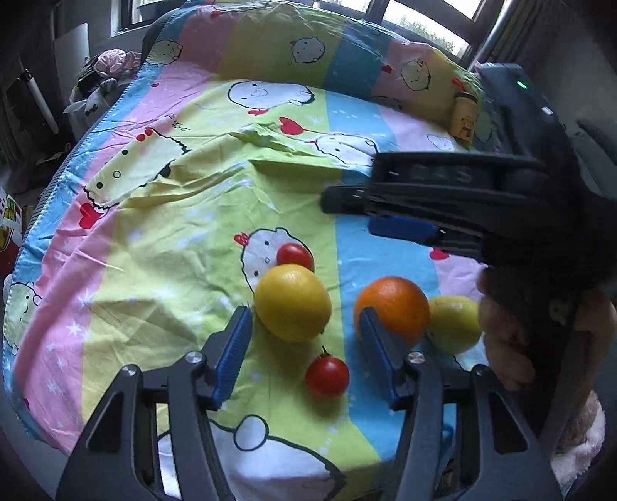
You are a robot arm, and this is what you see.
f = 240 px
### What depth does the camera see pixel (308, 333) at?
Depth: 148 millimetres.

### How far back from the lens is the yellow lemon located at (293, 303)?
Roughly 144 millimetres.

### Next, the distance between pixel (314, 437) and the orange located at (393, 308).
It comes to 106 millimetres.

### Point to the bed sheet.
(201, 216)

### Would pixel (366, 333) be farther from the viewpoint than pixel (266, 130)?
no

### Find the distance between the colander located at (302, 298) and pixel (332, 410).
There isn't a colander in this view.

### How far into the scene is the paler lemon, counting from the camera?
Close to 160 millimetres.

